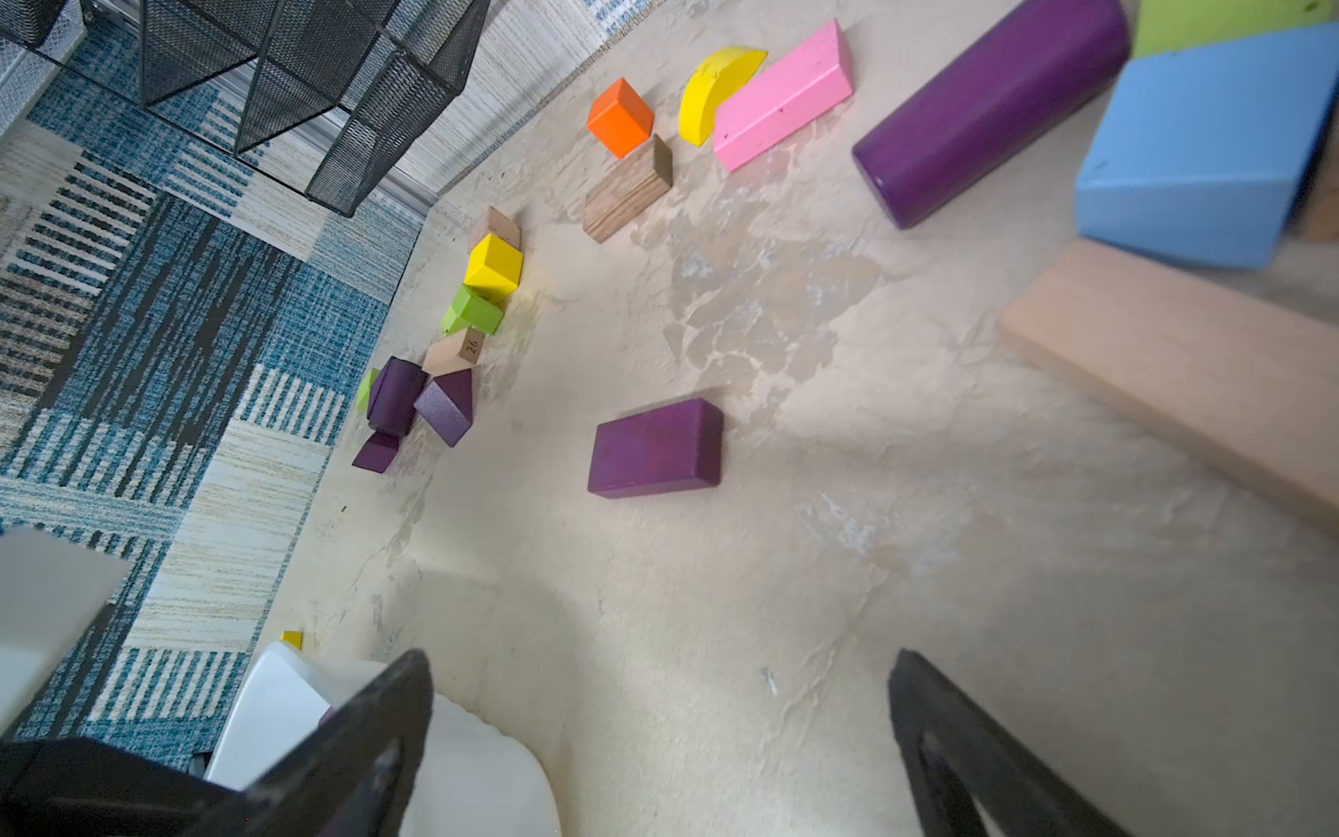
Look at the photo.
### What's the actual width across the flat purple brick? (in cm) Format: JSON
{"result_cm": 3.2}

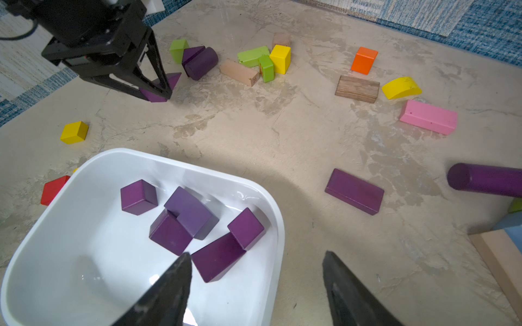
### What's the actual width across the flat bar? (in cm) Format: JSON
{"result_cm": 3.2}

